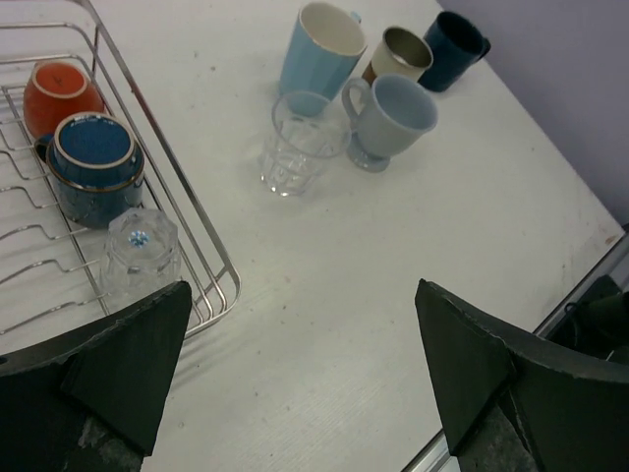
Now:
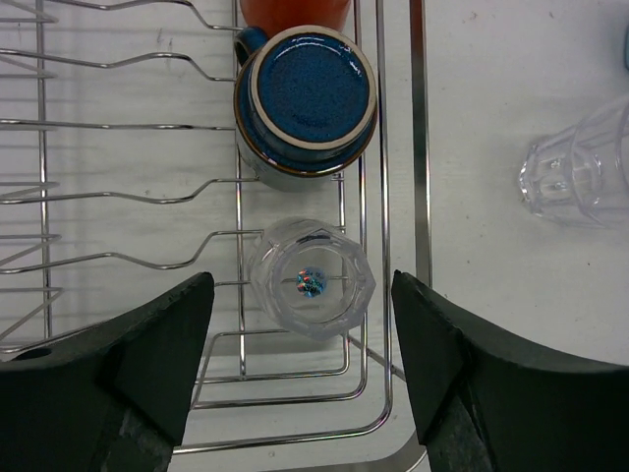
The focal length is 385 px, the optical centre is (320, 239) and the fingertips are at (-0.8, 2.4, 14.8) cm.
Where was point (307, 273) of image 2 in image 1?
[132, 233]
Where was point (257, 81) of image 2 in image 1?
[59, 144]
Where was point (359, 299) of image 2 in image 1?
[171, 240]
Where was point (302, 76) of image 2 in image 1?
[86, 136]
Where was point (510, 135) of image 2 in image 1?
[246, 158]
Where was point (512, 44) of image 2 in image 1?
[222, 114]
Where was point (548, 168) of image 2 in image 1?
[272, 166]
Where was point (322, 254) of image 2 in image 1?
[137, 219]
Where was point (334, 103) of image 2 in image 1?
[111, 144]
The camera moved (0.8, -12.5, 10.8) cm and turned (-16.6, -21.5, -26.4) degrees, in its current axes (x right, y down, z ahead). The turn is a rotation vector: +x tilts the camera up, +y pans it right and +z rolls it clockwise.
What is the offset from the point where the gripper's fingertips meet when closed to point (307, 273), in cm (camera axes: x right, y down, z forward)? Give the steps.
Same point in image 1: (132, 233)
Lens distortion: small
Without the rotation = (132, 233) rotated by (16.6, 21.5, 26.4) degrees = (325, 76)
Shift in y = 76 - 273 = -197 px
Pixels from centre = 76 - 239 = -163 px
Depth = (focal length × move down - pixels from centre × move ahead) / shift = (385 × (-12.5) - (-163) × 10.8) / (-197) = (-4812.5 - (-1760.4)) / (-197) = -3052.1 / (-197) = 15.5 cm
Right of the camera = (x - centre x) × depth / focal length = (307 - 320) × 15.5 / 385 = -0.5 cm
Down from the camera = (y - centre y) × depth / focal length = (273 - 239) × 15.5 / 385 = 1.4 cm
From the fingertips = (right, down, depth) - fingertips = (-0.5, 1.4, 15.5) - (-0.8, 2.4, 14.8) = (0.3, -1.0, 0.7) cm
Between the fingers? maybe
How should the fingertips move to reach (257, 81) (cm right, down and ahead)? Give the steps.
Same point in image 1: (59, 144)
Lens distortion: small
Without the rotation = (59, 144) rotated by (16.6, 21.5, 26.4) degrees = (298, -40)
Shift in y = -40 - 81 = -121 px
Pixels from centre = -40 - 239 = -279 px
Depth = (focal length × move down - pixels from centre × move ahead) / shift = (385 × (-12.5) - (-279) × 10.8) / (-121) = (-4812.5 - (-3013.2)) / (-121) = -1799.3 / (-121) = 14.9 cm
Right of the camera = (x - centre x) × depth / focal length = (257 - 320) × 14.9 / 385 = -2.4 cm
Down from the camera = (y - centre y) × depth / focal length = (81 - 239) × 14.9 / 385 = -6.1 cm
From the fingertips = (right, down, depth) - fingertips = (-2.4, -6.1, 14.9) - (-0.8, 2.4, 14.8) = (-1.6, -8.5, 0.1) cm
Between the fingers? no
